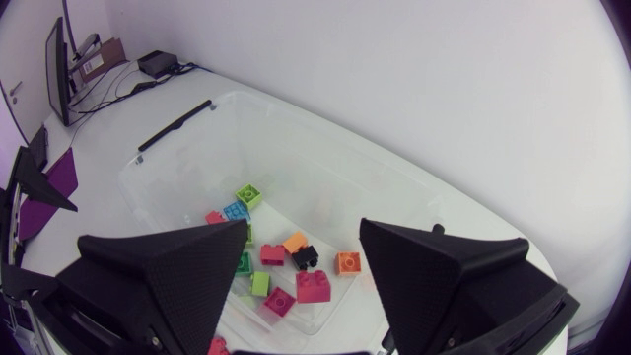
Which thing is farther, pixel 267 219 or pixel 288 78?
pixel 288 78

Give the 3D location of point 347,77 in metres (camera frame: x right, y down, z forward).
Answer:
(0.086, -0.187, 0.442)

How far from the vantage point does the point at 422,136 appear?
41.8cm

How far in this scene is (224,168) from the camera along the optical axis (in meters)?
0.31

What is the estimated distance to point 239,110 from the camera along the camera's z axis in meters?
0.28

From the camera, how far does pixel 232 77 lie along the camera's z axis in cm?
65.7

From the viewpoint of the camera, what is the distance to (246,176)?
352 mm

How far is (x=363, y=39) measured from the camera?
36.8 centimetres

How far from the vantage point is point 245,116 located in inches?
10.94

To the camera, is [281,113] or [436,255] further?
[281,113]

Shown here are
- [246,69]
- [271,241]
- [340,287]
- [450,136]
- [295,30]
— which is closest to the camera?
[340,287]

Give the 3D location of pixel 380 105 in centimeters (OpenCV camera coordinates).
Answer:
(15.2, -12.7, 43.6)

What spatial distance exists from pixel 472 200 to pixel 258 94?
608 millimetres

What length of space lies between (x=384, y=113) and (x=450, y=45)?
204 millimetres

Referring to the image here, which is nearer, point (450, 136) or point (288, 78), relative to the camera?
point (450, 136)

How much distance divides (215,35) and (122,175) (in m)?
0.59

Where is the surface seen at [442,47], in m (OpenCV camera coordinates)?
(0.229, -0.200, 0.289)

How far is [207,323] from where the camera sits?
6.1 cm

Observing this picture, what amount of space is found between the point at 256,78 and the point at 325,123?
25.3cm

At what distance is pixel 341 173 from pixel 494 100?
1.043ft

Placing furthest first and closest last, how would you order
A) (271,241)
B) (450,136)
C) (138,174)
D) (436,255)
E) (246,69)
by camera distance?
1. (246,69)
2. (450,136)
3. (271,241)
4. (138,174)
5. (436,255)

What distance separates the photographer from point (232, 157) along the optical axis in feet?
1.03

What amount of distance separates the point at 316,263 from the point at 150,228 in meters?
0.21
